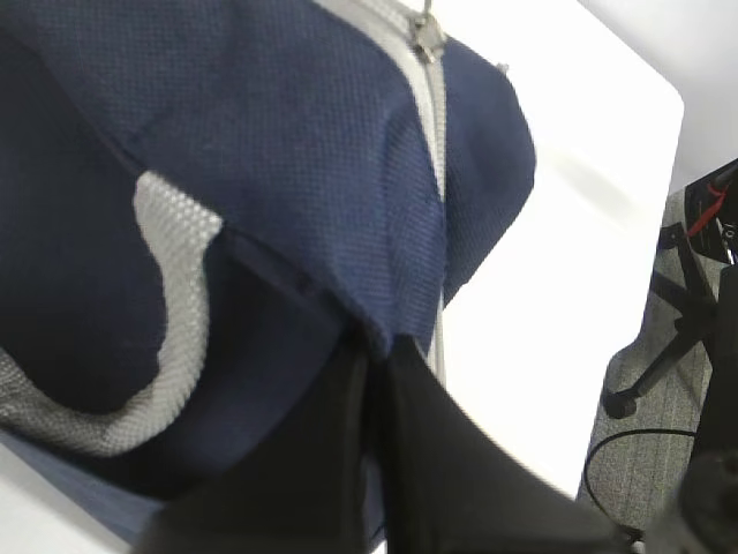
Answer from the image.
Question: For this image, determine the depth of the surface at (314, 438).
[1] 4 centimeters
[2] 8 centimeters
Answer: 2

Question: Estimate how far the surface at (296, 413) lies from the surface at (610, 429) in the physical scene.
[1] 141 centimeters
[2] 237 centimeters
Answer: 1

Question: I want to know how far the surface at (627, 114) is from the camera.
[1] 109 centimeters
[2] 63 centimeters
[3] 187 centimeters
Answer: 2

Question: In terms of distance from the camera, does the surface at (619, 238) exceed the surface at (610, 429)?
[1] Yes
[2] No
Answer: 2

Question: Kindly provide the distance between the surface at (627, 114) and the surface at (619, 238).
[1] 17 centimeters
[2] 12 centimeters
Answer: 1

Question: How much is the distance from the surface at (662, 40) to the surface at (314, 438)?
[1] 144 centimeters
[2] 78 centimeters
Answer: 2

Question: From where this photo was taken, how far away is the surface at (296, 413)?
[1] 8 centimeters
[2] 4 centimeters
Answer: 1

